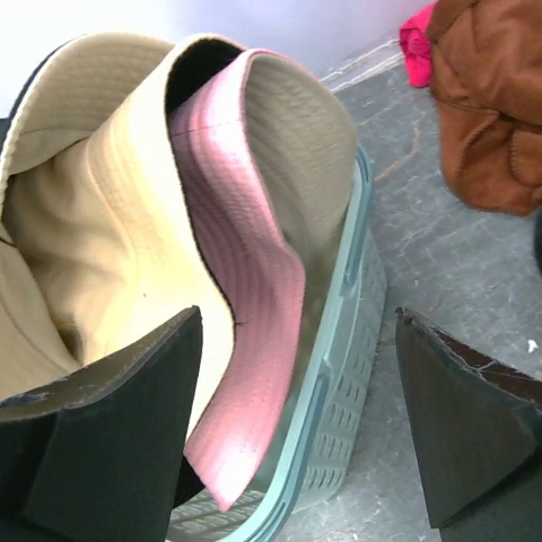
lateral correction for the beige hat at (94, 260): left
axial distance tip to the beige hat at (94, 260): 57 mm
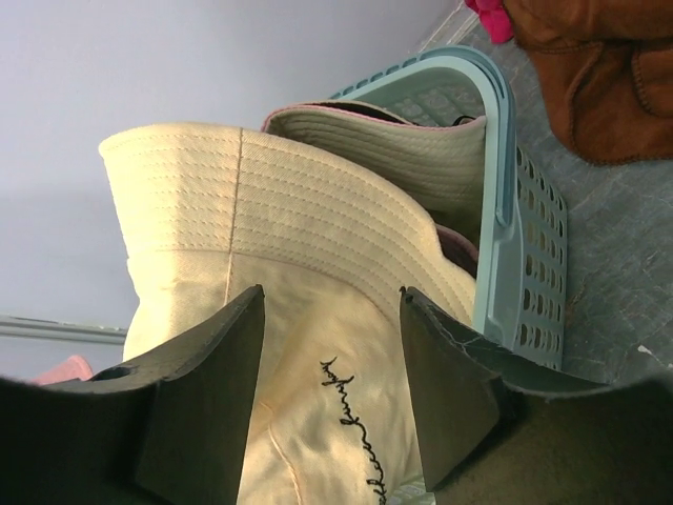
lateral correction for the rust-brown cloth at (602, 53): right
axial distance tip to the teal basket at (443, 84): 172 mm
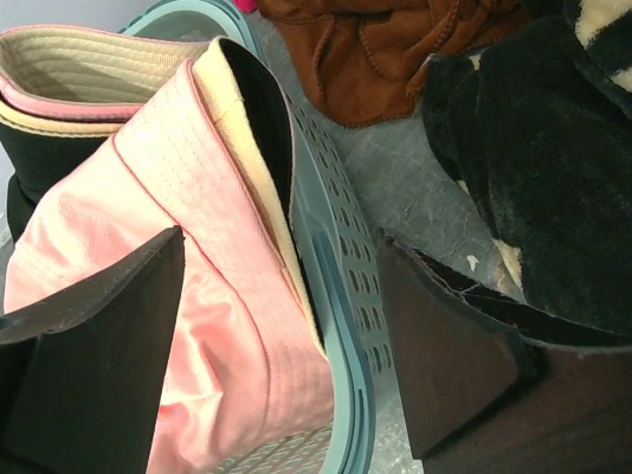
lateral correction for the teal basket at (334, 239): right
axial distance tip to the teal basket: 36 mm
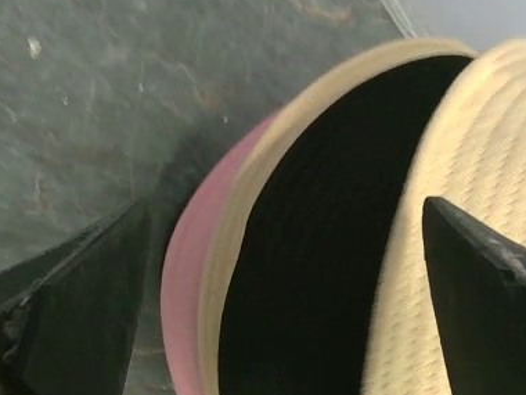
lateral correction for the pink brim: left
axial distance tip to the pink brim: 49 mm
